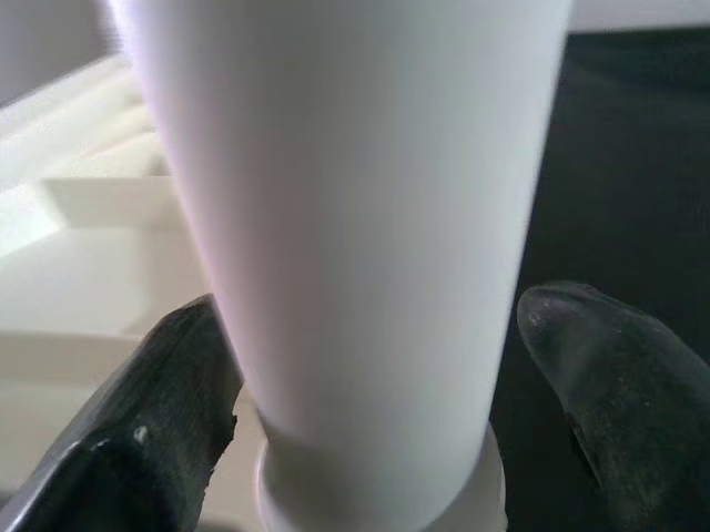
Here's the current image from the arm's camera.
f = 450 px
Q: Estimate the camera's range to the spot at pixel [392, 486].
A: 2.6 inches
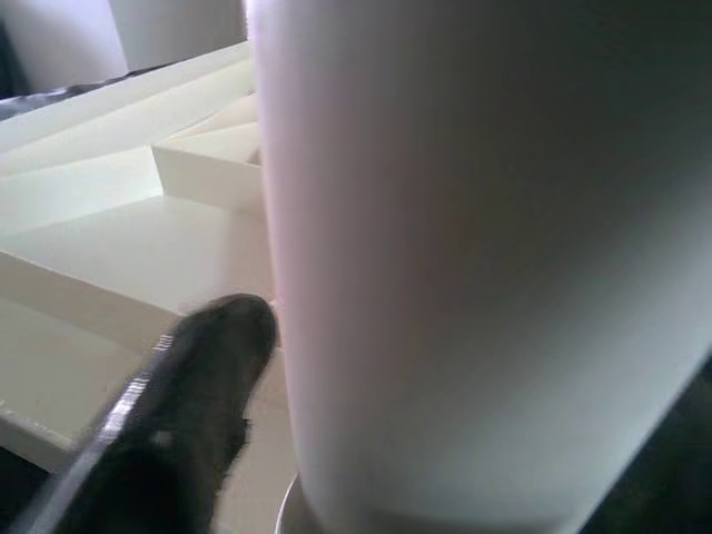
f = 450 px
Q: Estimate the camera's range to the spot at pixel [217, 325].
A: 2.9 inches
